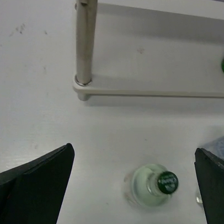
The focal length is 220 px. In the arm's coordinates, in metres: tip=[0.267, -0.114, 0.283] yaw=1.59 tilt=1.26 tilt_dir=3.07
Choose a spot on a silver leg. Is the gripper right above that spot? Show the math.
Silver leg: pixel (85, 37)
Going straight down, the gripper lands at: (96, 186)
Offset right in the picture ≈ -0.046 m
Offset up in the picture ≈ 0.160 m
Picture right, in the arm's axes = (cos(yaw), sin(yaw)) = (cos(1.59), sin(1.59)) = (-0.019, 1.000)
Picture up, in the arm's axes = (-sin(yaw), cos(yaw)) = (-1.000, -0.019)
Move = offset right × picture right + offset up × picture up = -0.046 × (-0.019, 1.000) + 0.160 × (-1.000, -0.019) = (-0.159, -0.049) m
New position = tip + move = (0.267, -0.114) + (-0.159, -0.049) = (0.108, -0.163) m
Distance to move = √((-0.159)² + (-0.049)²) = 0.166 m
Lined up (within 0.02 m)? 0.166 ≥ 0.02, so no
